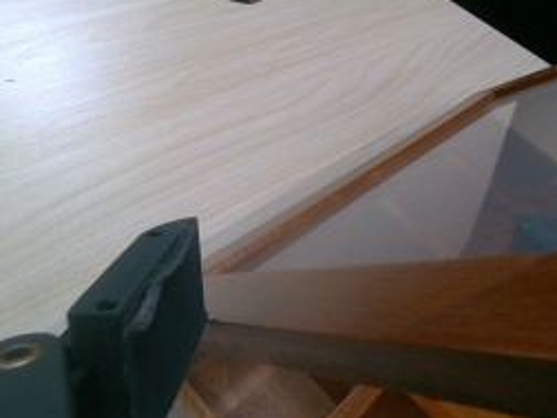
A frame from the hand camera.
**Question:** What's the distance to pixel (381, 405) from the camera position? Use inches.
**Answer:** 8.0

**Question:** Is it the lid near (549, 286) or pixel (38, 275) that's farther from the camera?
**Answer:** pixel (38, 275)

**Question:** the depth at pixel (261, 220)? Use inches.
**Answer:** 10.8

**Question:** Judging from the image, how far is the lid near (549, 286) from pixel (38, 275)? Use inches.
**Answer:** 8.6

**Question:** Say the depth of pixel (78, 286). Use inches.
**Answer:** 8.9

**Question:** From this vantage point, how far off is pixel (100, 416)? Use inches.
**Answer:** 2.8

